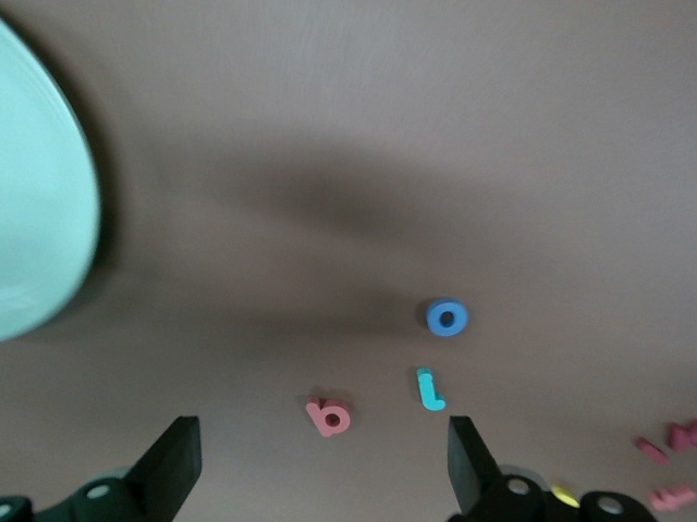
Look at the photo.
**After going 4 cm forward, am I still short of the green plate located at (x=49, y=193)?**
Yep.

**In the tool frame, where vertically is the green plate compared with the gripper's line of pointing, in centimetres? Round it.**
10 cm up.

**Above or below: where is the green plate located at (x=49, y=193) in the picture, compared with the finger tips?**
Above.

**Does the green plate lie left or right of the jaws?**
Left.

